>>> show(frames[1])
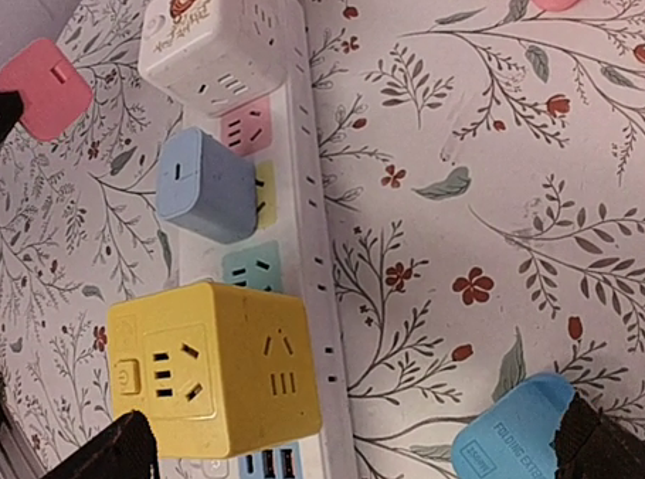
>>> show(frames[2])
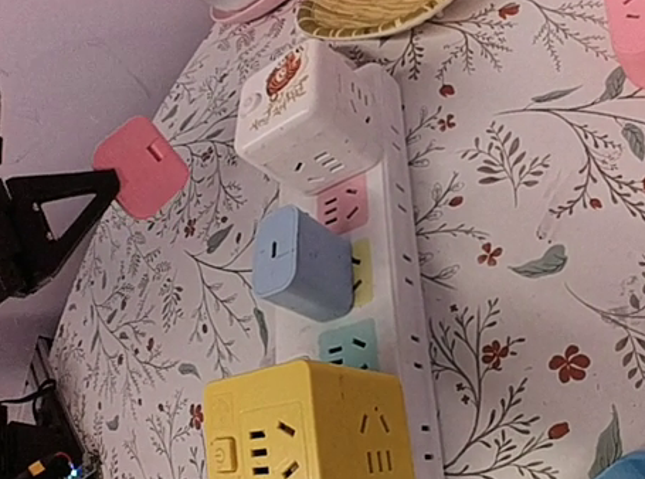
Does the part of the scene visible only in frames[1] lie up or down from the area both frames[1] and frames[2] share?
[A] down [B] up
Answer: A
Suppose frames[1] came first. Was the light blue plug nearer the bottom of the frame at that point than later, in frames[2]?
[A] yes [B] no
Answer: B
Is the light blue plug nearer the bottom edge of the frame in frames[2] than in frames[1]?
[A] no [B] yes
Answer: B
